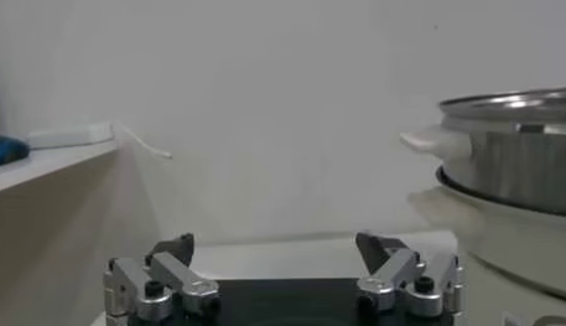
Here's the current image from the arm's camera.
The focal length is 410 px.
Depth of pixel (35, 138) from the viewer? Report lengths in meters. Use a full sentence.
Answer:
The estimated depth of pixel (35, 138) from the camera is 0.634 m.
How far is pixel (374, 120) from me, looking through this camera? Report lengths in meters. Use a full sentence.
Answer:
The camera is separated from pixel (374, 120) by 0.661 m.
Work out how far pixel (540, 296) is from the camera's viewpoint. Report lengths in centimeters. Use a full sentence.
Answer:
Pixel (540, 296) sits 31.0 cm from the camera.
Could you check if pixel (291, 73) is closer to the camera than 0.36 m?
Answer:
no
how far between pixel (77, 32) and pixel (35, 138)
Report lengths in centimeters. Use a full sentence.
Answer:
The real-world distance between pixel (77, 32) and pixel (35, 138) is approximately 19.2 cm.
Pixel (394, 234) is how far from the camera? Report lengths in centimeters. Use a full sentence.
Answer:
From where the picture was taken, pixel (394, 234) is about 69.9 cm away.
